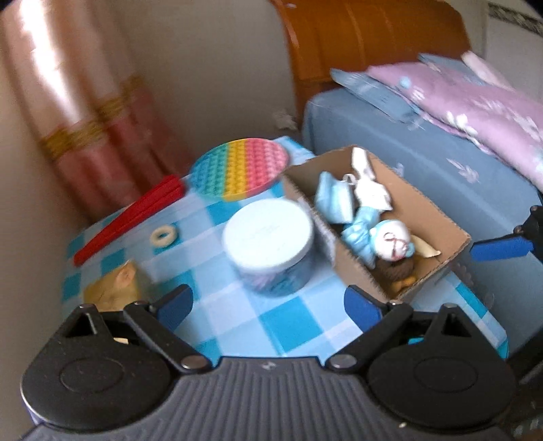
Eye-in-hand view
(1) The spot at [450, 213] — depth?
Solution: 567 mm
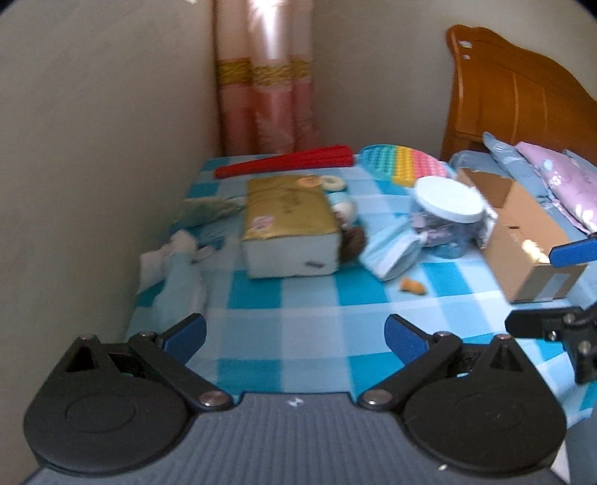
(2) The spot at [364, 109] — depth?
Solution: 1128 mm
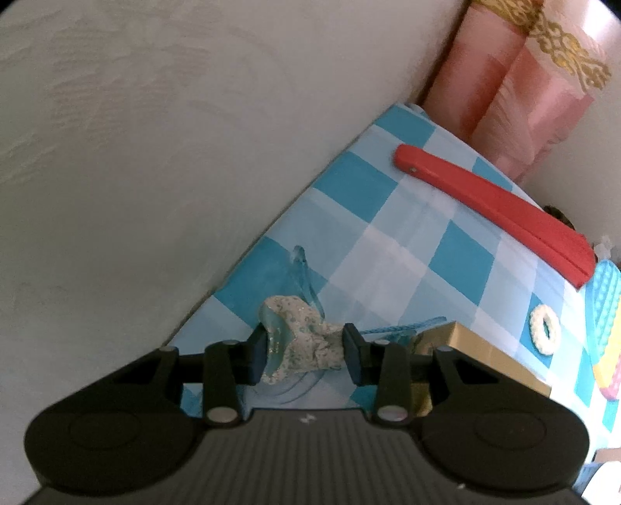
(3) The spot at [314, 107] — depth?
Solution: 141 mm
